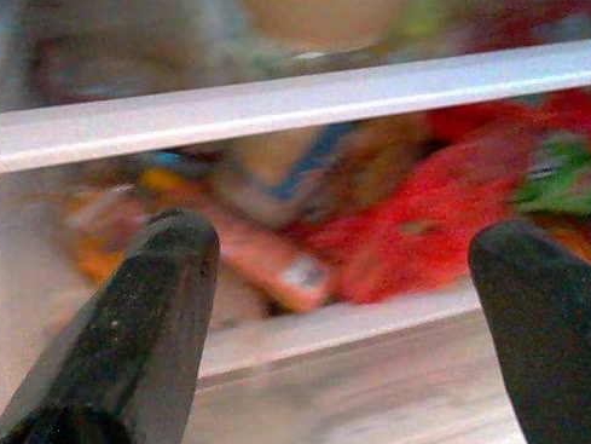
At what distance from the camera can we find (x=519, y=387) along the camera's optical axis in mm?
82

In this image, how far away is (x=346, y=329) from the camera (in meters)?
0.362

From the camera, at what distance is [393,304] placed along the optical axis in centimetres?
36.8

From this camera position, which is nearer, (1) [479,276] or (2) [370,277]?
(1) [479,276]

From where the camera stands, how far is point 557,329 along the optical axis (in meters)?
0.068

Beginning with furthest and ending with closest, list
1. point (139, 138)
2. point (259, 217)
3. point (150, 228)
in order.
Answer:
point (259, 217), point (139, 138), point (150, 228)

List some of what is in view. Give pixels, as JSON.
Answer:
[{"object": "white shelf rail", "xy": [285, 103]}]

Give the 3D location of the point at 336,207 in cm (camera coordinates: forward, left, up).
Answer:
(36.1, -3.1, 1.1)

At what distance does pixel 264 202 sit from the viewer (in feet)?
1.124

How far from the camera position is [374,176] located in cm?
35.8

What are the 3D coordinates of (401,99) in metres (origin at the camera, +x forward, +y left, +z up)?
(0.196, -0.044, 0.050)

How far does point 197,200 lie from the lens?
13.02 inches

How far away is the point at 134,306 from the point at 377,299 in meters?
0.317

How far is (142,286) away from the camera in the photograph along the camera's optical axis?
0.068 m

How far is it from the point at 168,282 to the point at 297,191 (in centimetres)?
28.0

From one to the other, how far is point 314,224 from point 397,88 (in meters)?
0.173

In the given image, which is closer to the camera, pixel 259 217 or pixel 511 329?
pixel 511 329

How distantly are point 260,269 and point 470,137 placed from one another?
0.575 ft
